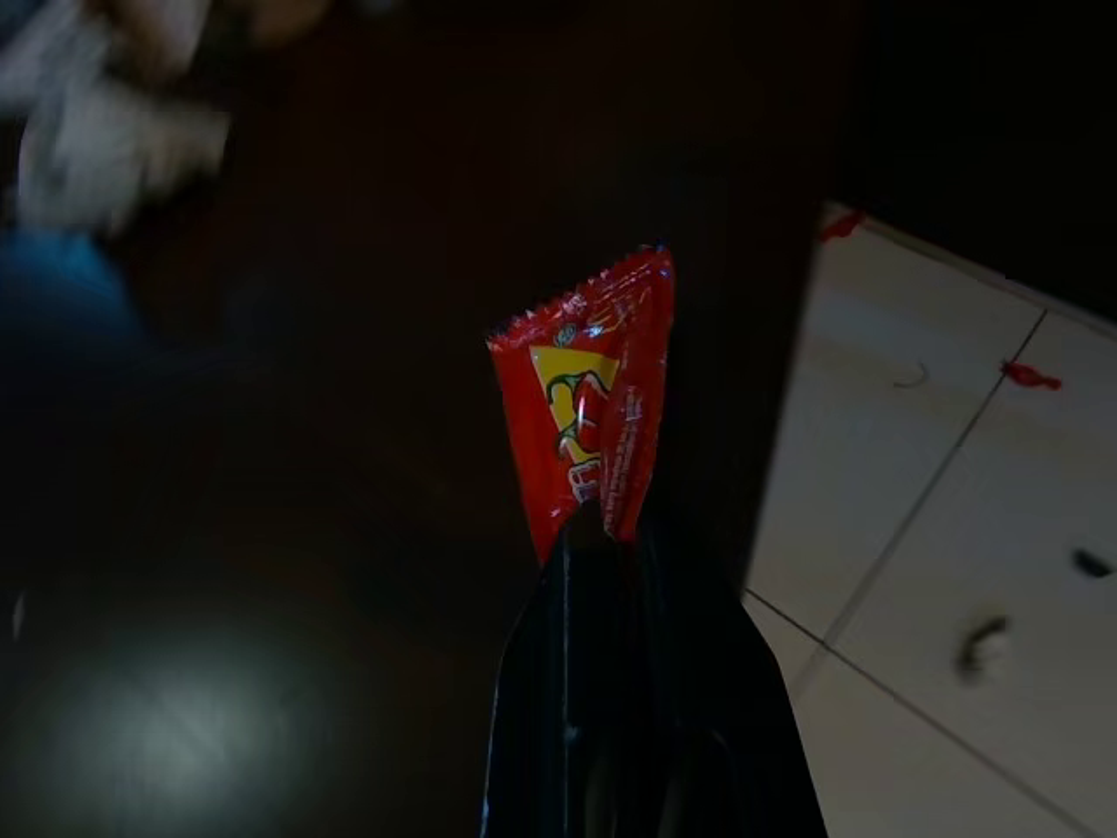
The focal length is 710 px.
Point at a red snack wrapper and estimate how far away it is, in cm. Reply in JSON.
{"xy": [580, 362], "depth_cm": 11.0}
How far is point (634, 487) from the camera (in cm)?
10.3
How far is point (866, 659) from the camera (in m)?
0.781
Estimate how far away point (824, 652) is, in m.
0.782
